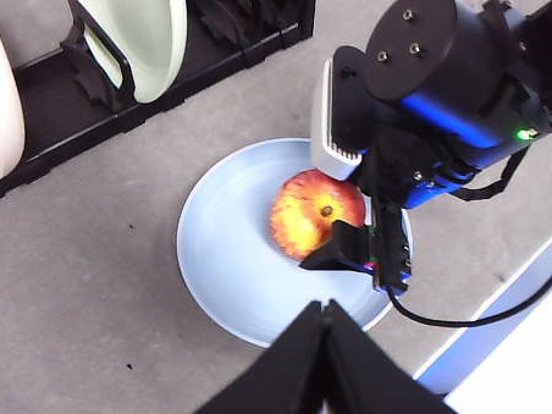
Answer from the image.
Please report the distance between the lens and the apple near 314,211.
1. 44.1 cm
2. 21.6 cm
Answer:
1
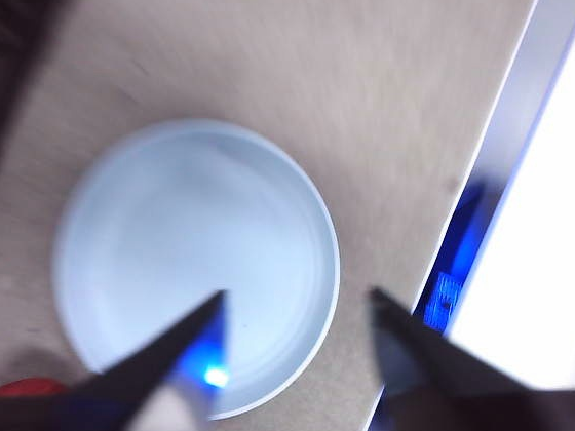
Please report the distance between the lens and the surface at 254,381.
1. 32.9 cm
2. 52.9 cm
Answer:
1
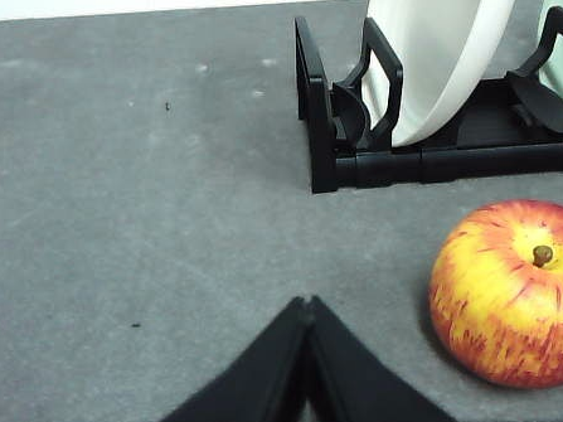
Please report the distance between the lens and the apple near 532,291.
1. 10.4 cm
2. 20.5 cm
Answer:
2
